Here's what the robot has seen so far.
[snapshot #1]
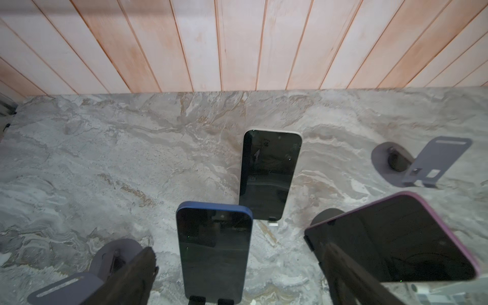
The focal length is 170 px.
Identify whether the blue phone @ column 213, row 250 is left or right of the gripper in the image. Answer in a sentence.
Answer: To bring the tool in line with the blue phone @ column 213, row 250, nudge it left.
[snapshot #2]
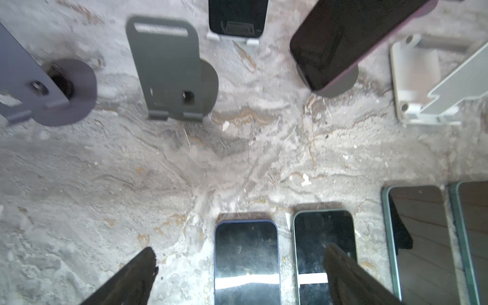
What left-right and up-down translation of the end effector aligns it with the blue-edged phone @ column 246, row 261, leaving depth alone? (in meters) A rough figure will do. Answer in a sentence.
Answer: To line the gripper up with the blue-edged phone @ column 246, row 261, it should move 0.01 metres right and 0.10 metres down.
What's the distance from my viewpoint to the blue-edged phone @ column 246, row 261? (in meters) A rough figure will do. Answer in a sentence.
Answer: The distance between the lens and the blue-edged phone @ column 246, row 261 is 0.19 metres.
